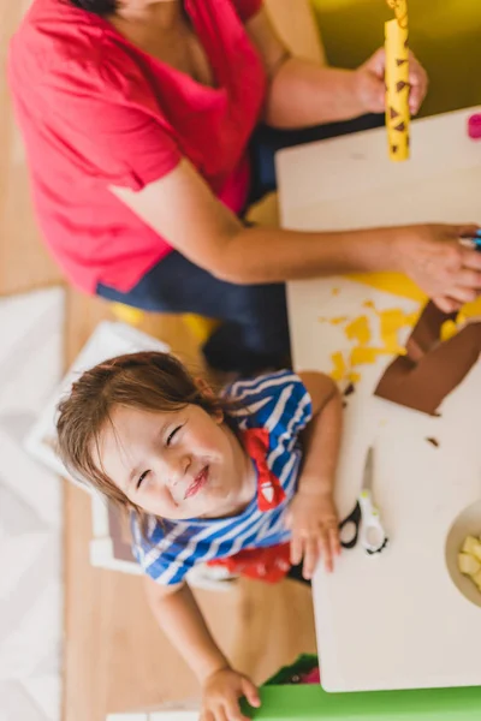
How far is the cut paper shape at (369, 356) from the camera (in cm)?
80.9
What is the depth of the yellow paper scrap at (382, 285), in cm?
83.8
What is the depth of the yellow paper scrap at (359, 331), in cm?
82.4
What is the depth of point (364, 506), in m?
0.726
